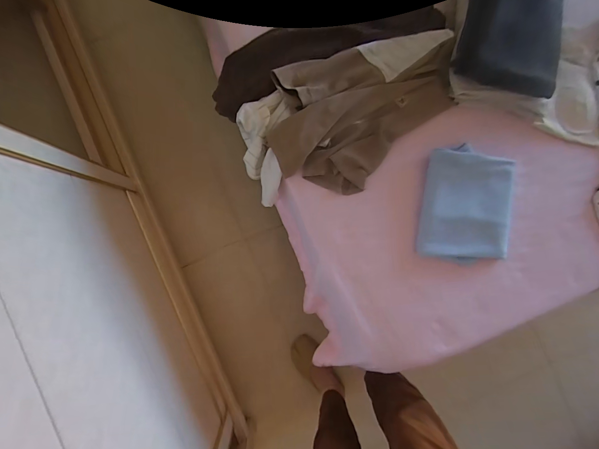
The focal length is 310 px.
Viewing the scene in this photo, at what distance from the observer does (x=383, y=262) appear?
58.4 centimetres

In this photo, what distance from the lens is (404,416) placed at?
23.81 inches

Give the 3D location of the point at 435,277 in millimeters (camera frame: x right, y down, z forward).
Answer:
(252, 97, 574)

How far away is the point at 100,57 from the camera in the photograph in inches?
38.25

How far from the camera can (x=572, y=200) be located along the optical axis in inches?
23.41

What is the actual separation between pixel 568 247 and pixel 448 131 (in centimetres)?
32.5

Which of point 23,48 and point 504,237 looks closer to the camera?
point 504,237

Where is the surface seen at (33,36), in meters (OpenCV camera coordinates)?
(-0.894, -0.632, 1.043)

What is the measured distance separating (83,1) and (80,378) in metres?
1.141

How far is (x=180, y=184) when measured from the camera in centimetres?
96.1

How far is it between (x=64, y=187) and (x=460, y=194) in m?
0.719

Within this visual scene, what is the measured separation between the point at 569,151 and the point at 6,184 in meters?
0.949

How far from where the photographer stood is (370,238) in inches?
23.13

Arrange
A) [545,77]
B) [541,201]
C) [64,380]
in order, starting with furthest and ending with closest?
[541,201], [545,77], [64,380]

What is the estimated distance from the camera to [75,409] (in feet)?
1.337

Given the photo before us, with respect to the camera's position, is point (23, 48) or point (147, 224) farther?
point (23, 48)

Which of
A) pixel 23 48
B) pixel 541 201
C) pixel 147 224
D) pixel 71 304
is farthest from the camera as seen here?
pixel 23 48

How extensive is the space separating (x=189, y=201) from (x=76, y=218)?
0.399m

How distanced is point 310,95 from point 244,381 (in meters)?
0.909

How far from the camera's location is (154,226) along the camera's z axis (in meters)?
0.878

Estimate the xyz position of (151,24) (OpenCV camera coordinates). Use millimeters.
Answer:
(-523, -706, 1096)

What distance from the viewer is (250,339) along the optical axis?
3.446 feet
